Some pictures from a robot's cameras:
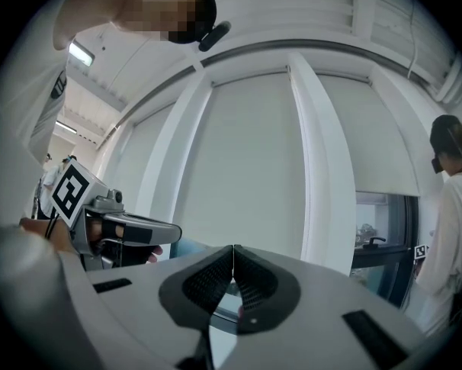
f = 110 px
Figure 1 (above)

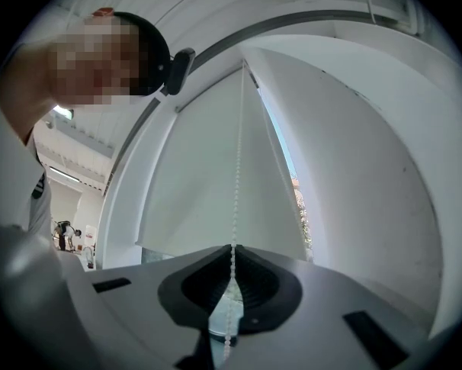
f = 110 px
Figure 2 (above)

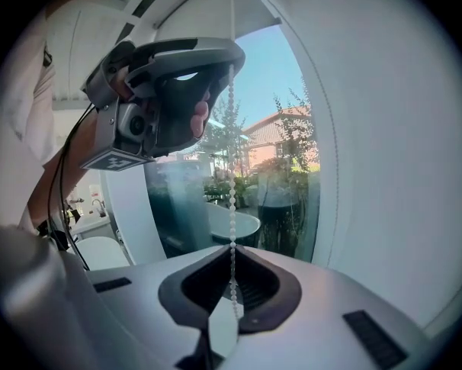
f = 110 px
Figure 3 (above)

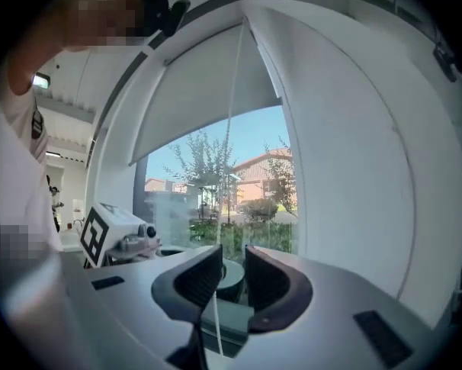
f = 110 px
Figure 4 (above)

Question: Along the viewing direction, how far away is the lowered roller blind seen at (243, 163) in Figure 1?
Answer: 589 millimeters

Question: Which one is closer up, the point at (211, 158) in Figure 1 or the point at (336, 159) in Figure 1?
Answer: the point at (336, 159) in Figure 1

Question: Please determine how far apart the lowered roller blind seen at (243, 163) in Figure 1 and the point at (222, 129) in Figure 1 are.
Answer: 312 millimeters

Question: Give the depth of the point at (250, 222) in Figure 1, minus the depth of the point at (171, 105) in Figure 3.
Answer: 389 millimeters

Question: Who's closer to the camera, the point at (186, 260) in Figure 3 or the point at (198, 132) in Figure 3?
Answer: the point at (186, 260) in Figure 3

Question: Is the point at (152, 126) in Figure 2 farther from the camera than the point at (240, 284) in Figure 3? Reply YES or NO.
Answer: YES

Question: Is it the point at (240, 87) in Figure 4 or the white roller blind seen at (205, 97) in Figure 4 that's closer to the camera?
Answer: the point at (240, 87) in Figure 4

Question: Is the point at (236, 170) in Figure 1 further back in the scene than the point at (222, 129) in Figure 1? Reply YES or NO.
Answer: NO

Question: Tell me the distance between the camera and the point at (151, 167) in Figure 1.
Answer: 638 millimeters

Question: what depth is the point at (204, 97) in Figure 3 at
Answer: 102 millimeters

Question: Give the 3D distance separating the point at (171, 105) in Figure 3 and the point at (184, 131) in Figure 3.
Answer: 30 millimeters

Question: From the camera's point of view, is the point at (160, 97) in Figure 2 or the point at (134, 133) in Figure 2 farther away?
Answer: the point at (134, 133) in Figure 2

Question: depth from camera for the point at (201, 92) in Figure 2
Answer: 840 millimeters

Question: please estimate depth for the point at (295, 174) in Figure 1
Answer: 476 millimeters

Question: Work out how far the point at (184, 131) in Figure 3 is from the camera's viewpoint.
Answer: 111 millimeters

